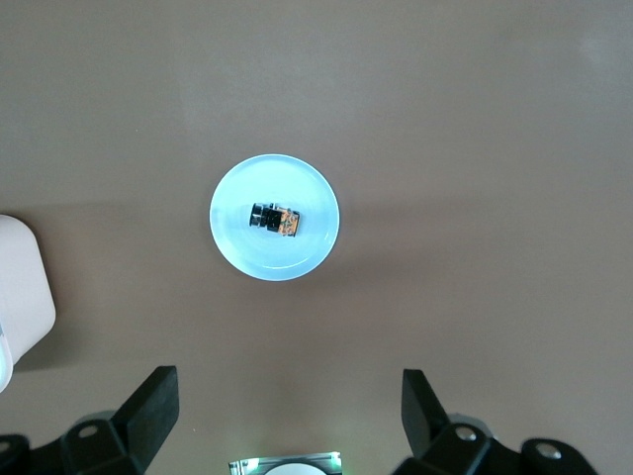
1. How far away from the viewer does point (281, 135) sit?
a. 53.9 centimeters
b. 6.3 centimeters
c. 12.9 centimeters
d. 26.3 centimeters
a.
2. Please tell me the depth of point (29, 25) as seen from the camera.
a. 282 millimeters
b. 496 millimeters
b.
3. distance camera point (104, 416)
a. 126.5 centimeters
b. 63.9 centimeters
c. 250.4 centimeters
b.
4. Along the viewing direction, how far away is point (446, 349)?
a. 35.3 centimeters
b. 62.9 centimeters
b.
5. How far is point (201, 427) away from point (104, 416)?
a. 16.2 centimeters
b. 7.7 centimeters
a.
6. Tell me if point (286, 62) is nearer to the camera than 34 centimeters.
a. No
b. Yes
a.
